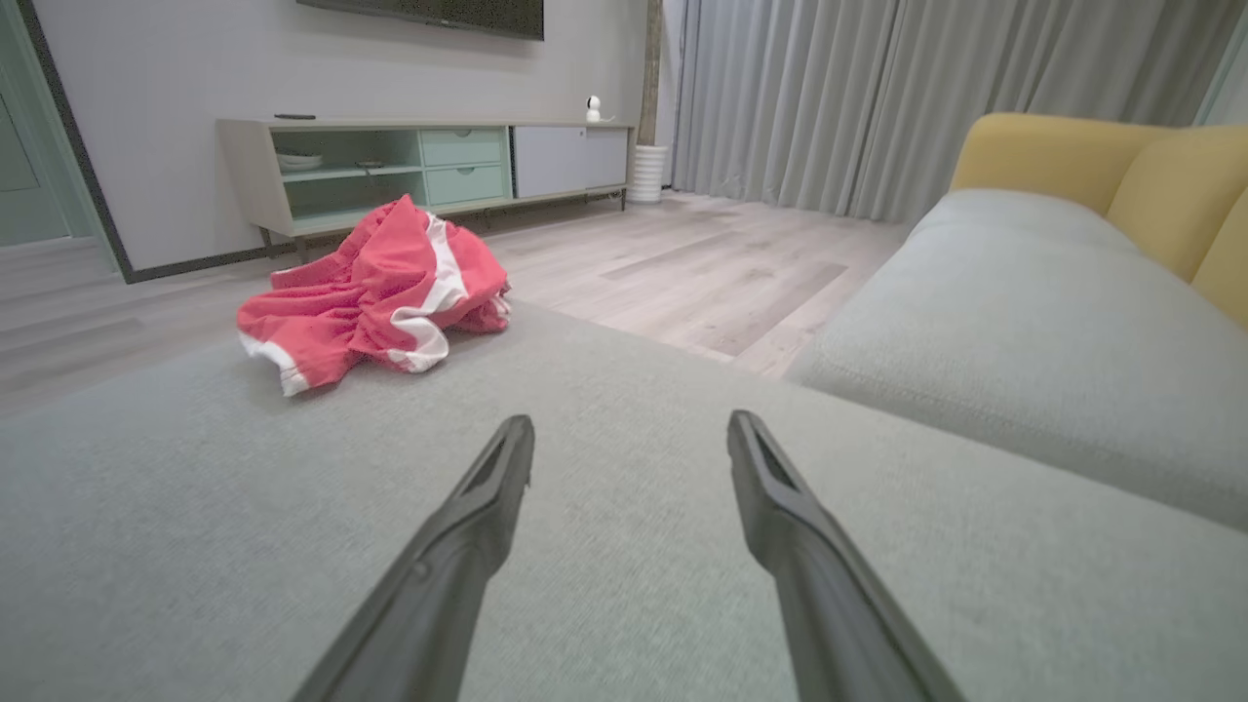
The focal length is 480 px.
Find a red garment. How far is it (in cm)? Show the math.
Position in the image: (409, 281)
Endpoints: (269, 359), (485, 245)
Apparent size = sqrt((485 - 269)^2 + (359 - 245)^2) = 244 px
Real size ≈ 21.0 cm
Depth = focal length * real size / apparent size = 480 * 21.0 / 244 = 41.3 cm
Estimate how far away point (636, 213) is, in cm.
309.1
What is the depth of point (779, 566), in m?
0.079
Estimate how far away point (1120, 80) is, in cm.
237.8
